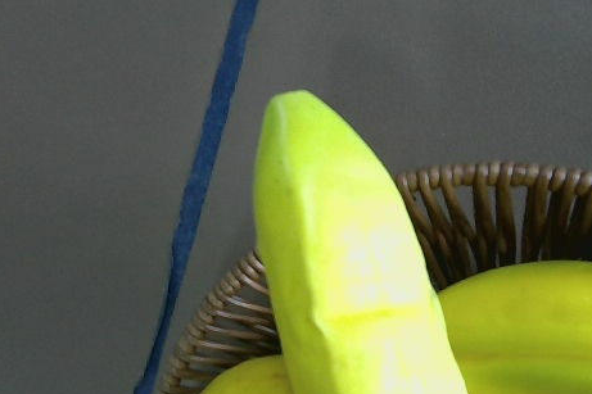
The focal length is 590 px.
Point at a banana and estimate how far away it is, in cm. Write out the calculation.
Pixel: (378, 389)
Opposite edges: (280, 337), (437, 302)
Span in the image = √((437 − 280)² + (337 − 302)²) = 161 px
Real span ≈ 3.7 cm
Distance from the camera = focal length × real span ÷ span in the image = 590 × 3.7 ÷ 161 = 13.6 cm
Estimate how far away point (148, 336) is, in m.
0.257
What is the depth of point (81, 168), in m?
0.266
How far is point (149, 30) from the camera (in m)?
0.252
